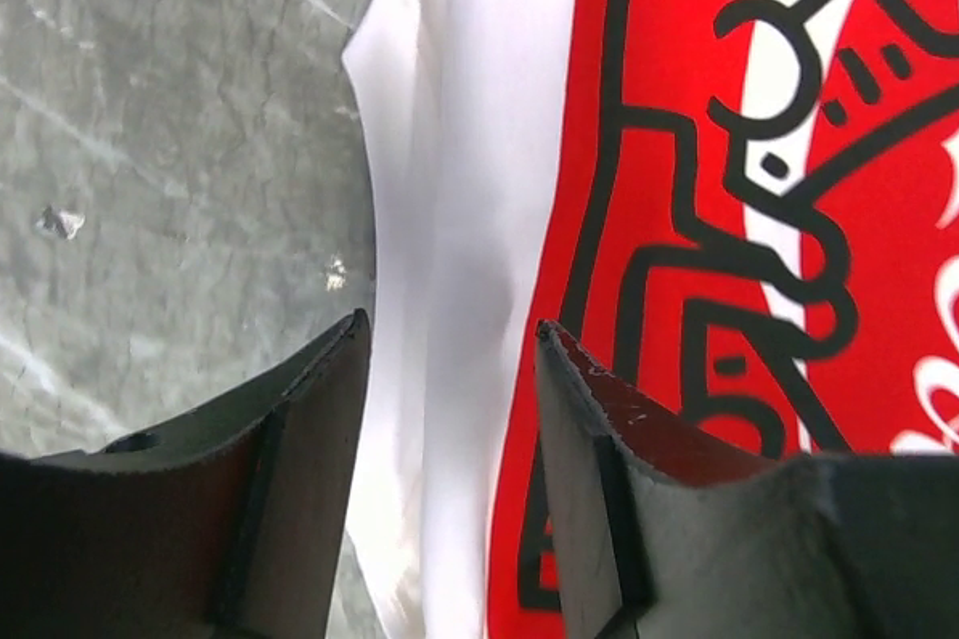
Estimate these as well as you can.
Query: fingertips to the cloth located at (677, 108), forward component along the gripper's pointing direction only, in inches?
Result: 2.9 inches
Query: What's the sideways correction so the jaws line up with the cloth, in inches?
Result: right 2.6 inches
